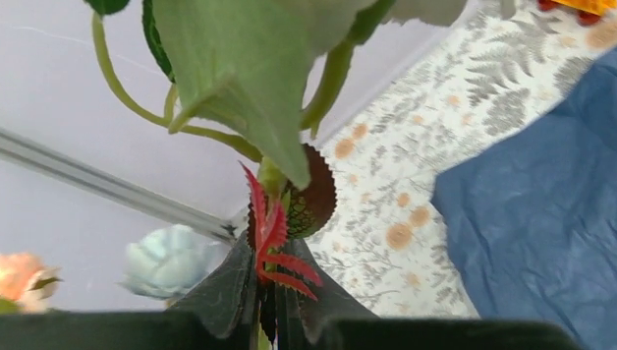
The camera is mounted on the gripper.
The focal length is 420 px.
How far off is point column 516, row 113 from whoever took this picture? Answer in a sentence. Point column 516, row 113 sits 57.4 cm from the camera.
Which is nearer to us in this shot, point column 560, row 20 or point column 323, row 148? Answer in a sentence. For point column 560, row 20 versus point column 323, row 148, closer to the camera is point column 560, row 20.
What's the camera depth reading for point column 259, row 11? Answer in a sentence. Point column 259, row 11 lies at roughly 7.1 cm from the camera.
